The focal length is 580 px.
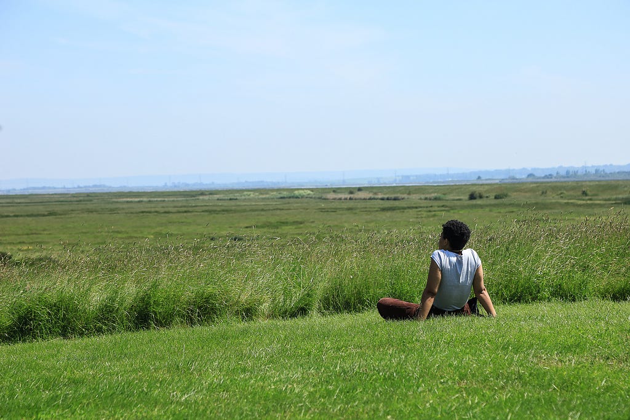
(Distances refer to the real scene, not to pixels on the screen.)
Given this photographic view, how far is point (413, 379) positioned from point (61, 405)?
3.15 m

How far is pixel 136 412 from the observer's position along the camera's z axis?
486 centimetres

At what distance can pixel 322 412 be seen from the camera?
474 cm

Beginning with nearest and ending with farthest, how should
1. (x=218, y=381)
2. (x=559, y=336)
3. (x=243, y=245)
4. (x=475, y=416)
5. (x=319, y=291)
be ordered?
1. (x=475, y=416)
2. (x=218, y=381)
3. (x=559, y=336)
4. (x=319, y=291)
5. (x=243, y=245)

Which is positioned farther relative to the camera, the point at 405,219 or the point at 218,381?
the point at 405,219

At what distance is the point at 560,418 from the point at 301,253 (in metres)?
8.48

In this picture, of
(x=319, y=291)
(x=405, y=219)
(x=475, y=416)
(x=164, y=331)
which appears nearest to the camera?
(x=475, y=416)

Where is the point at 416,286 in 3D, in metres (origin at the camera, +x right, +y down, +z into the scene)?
(1.92, 1.44, 11.02)

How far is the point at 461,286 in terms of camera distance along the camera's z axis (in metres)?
7.57

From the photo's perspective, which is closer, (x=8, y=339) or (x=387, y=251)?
(x=8, y=339)

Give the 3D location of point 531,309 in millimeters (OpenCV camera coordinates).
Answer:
(3511, 1604, 9453)

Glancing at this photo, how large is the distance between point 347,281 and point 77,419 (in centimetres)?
679

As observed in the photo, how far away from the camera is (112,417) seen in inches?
188

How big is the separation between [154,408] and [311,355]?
6.62 ft

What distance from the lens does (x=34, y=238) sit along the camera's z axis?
138 ft

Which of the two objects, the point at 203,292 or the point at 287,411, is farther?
the point at 203,292

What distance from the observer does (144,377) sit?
19.3ft

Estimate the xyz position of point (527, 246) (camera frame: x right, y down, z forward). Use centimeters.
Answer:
(446, 77, 1226)

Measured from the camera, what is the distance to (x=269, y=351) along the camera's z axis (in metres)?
6.80

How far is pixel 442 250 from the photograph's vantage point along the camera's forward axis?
7457mm

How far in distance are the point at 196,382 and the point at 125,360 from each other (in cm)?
161

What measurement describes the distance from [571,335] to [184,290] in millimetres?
6294

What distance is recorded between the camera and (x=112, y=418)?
475 cm
